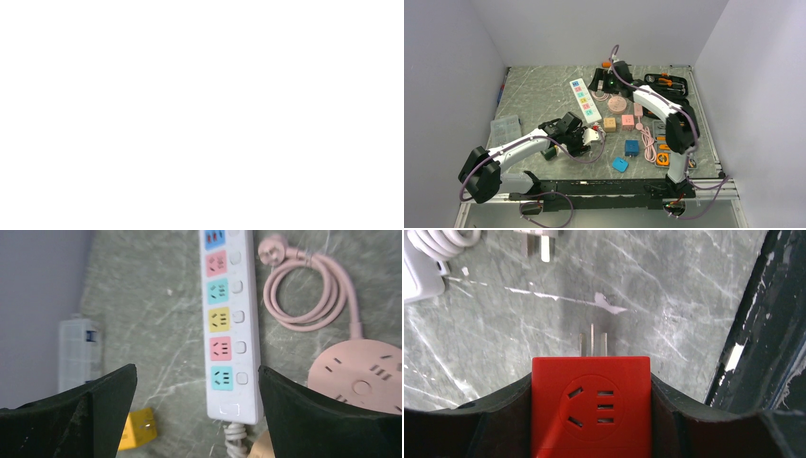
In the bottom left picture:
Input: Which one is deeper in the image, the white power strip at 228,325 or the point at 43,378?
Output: the point at 43,378
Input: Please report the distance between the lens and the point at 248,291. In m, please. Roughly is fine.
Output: 0.28 metres
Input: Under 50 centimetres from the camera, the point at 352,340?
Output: yes
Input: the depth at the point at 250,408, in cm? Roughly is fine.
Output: 27 centimetres
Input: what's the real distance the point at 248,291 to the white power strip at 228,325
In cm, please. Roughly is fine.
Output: 5 centimetres
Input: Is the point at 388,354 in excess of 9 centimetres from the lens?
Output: yes
